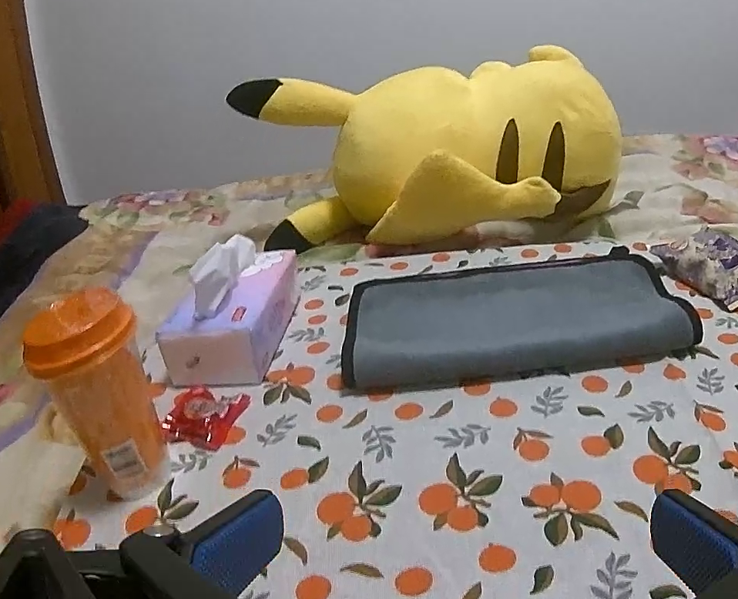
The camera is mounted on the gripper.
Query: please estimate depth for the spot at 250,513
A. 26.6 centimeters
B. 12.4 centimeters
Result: B
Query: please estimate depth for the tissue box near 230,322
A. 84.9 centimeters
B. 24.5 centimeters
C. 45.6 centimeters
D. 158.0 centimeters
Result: C
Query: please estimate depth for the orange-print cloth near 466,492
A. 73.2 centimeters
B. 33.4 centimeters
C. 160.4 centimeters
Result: B
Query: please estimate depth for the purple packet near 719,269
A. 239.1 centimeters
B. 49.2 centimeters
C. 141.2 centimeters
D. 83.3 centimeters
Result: B
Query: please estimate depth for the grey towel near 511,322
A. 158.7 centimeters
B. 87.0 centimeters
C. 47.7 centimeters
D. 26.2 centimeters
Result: C
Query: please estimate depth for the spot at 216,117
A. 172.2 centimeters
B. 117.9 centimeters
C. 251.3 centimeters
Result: A
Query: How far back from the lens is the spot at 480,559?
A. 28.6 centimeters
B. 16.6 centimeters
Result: A
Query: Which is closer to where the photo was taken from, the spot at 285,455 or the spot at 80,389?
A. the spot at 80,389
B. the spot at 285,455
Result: A
